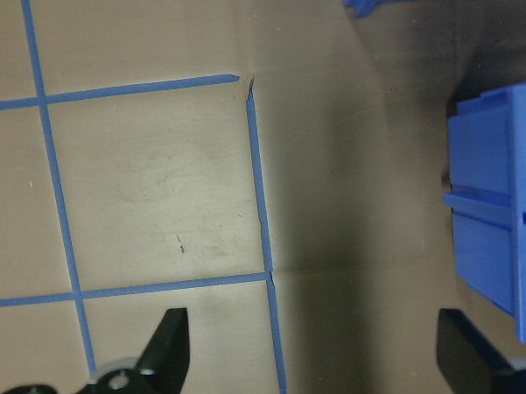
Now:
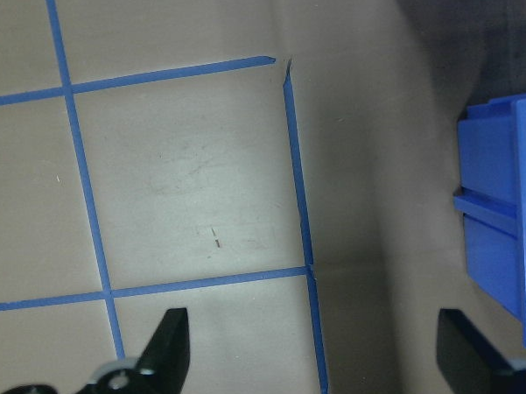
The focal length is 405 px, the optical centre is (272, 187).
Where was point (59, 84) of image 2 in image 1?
[34, 95]
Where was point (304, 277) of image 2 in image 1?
[263, 282]
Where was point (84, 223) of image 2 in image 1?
[55, 227]
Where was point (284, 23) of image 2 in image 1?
[248, 44]
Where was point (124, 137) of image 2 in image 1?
[95, 147]
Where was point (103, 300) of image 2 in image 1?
[73, 301]
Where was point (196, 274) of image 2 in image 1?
[161, 278]
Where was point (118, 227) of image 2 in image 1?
[88, 231]
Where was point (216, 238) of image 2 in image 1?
[181, 244]
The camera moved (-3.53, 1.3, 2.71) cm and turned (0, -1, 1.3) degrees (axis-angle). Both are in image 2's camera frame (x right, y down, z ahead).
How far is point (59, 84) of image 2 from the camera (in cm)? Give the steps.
Match in image 1: (34, 95)
Lens distortion: small
Corrected for the turn = (34, 95) rotated by (0, 1, -1.3) degrees = (41, 101)
Shift in x = 41 − 59 = -18 px
Pixels from centre = 41 − 272 = -231 px
Depth = (focal length × move right − pixels from centre × move ahead) / shift = (405 × (-3.53) − (-231) × 2.71) / (-18) = (-1429.65 − (-626.01)) / (-18) = -803.64 / (-18) = 44.6 cm
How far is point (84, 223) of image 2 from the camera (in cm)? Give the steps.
Match in image 1: (55, 227)
Lens distortion: small
Corrected for the turn = (55, 227) rotated by (0, 1, -1.3) degrees = (65, 231)
Shift in x = 65 − 84 = -19 px
Pixels from centre = 65 − 272 = -207 px
Depth = (focal length × move right − pixels from centre × move ahead) / shift = (405 × (-3.53) − (-207) × 2.71) / (-19) = (-1429.65 − (-560.97)) / (-19) = -868.68 / (-19) = 45.7 cm
